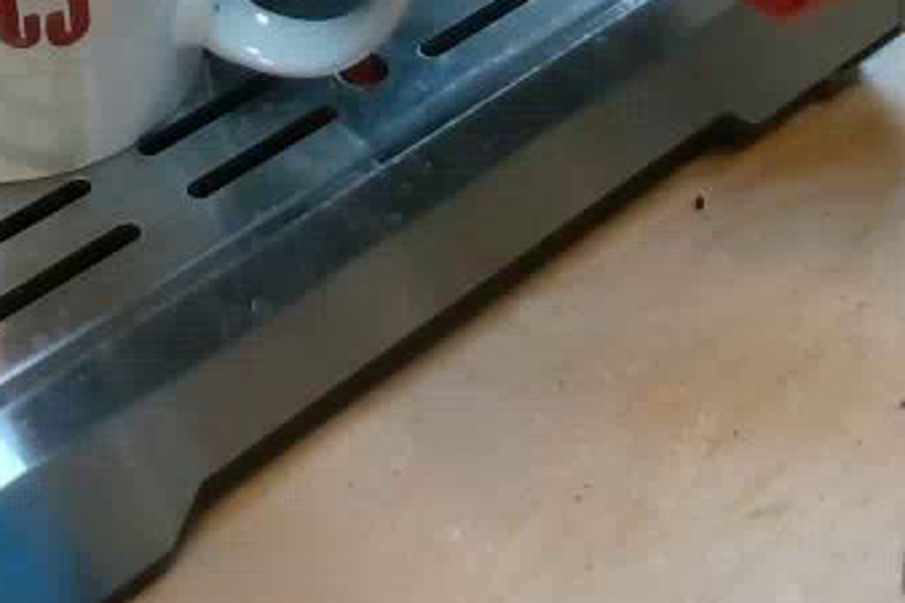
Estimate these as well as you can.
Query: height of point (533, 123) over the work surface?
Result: It's 4.9 centimeters up.
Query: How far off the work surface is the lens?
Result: The camera is at 27.3 centimeters.
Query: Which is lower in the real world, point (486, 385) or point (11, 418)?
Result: It's point (486, 385).
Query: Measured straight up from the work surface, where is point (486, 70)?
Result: It's 5.4 centimeters up.
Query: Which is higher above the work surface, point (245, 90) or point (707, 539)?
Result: It's point (245, 90).
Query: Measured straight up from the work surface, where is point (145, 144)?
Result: It's 5.6 centimeters up.
